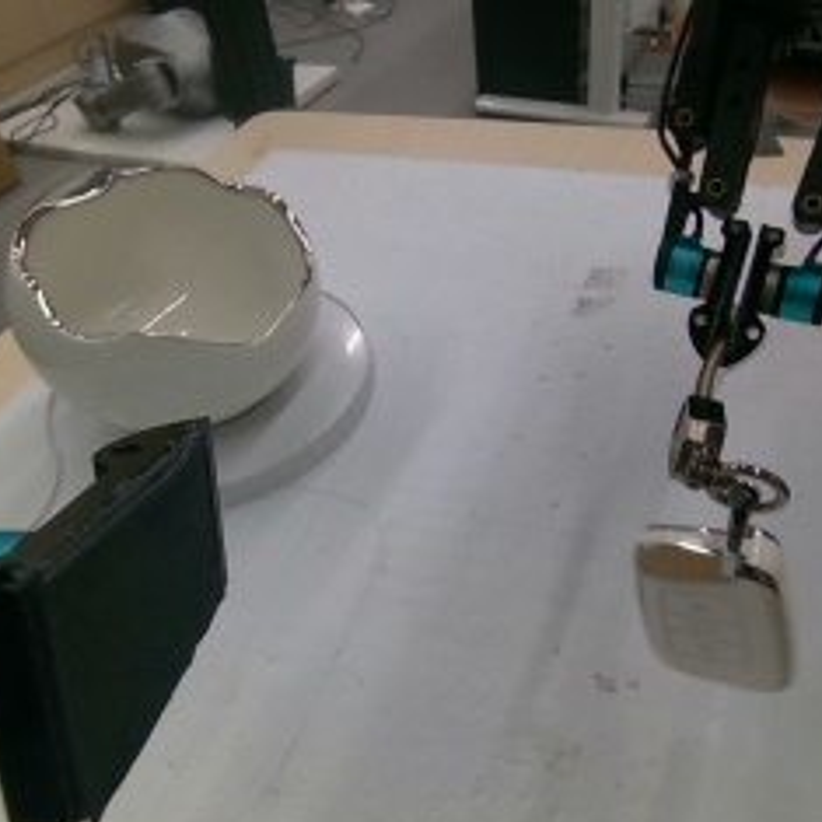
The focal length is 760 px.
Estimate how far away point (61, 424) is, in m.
0.379
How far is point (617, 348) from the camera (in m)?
0.408
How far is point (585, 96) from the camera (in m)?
2.115
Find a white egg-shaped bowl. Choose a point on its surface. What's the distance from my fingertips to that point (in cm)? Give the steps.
Where the fingertips would meet: at (527, 470), depth ≈ 11.4 cm
White egg-shaped bowl: at (159, 288), depth ≈ 38.9 cm
Ahead = object depth - fingertip depth = 38.9 - 11.4 = 27.5 cm
Right of the fingertips ≈ -16.5 cm
Down from the fingertips ≈ -7.5 cm
Distance = √(ahead² + right² + down²) = √(27.5² + (-16.5)² + (-7.5)²) = 32.9 cm
